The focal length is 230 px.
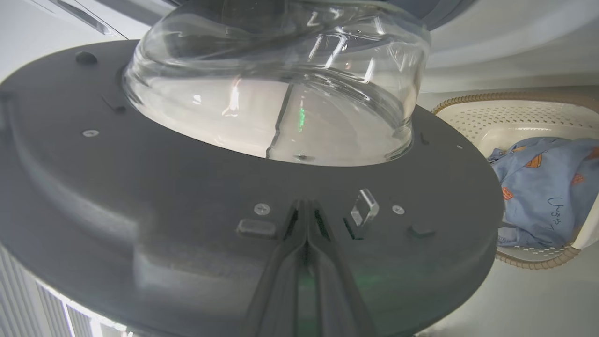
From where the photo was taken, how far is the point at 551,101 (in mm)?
290

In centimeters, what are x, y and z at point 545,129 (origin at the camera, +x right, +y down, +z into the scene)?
(43.1, -6.6, 38.3)

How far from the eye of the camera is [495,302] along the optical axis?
1.447 ft

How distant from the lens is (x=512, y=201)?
34.0 cm

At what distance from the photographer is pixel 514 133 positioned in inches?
16.90

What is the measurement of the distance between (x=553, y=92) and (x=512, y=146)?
0.579 ft

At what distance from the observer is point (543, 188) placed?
303 mm

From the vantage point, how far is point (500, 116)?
40.4cm

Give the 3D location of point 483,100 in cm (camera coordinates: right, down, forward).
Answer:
(31.0, -11.2, 37.8)

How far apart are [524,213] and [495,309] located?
0.248 m

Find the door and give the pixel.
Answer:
[140,187]

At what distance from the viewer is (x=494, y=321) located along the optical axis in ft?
1.434

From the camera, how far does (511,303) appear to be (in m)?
0.413
